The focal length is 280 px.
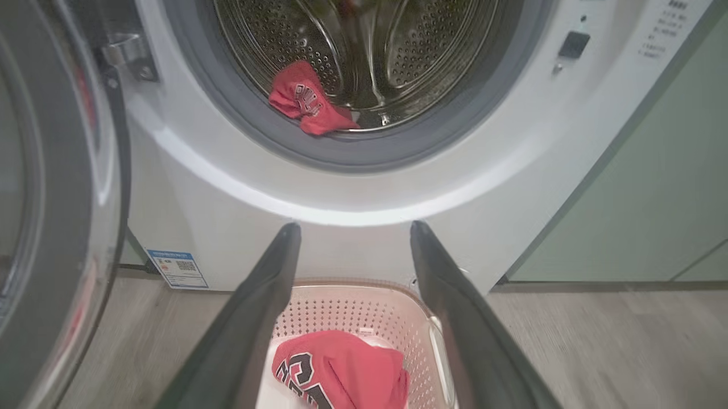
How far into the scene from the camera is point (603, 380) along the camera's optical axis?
20.84 inches

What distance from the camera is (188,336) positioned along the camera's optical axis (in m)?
0.506

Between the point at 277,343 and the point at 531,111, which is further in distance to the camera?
the point at 277,343

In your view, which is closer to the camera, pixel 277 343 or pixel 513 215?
pixel 513 215

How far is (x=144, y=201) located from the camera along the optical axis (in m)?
0.370

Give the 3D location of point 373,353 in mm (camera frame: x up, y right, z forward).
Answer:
(-231, 17, 468)

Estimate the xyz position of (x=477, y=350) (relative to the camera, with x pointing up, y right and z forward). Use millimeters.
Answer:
(-30, 25, 61)

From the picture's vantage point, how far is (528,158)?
339mm

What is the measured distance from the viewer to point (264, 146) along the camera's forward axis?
339mm

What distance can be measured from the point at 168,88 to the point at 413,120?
28.3 centimetres

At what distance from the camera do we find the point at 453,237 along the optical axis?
437 millimetres

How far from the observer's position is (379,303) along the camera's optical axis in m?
0.472

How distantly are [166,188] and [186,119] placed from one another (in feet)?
0.332

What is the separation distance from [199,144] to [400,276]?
37.8cm

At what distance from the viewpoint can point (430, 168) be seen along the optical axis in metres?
0.368

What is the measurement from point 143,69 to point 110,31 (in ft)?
0.149

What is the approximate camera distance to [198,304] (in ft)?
1.805

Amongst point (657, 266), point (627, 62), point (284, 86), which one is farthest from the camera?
point (657, 266)

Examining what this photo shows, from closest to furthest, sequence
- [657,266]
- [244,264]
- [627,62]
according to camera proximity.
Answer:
[627,62], [244,264], [657,266]

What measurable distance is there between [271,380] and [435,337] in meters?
0.288

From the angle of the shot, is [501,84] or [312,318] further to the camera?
[312,318]

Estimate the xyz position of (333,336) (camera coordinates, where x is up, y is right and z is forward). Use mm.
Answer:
(-199, -51, 461)

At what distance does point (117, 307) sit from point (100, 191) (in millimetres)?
549
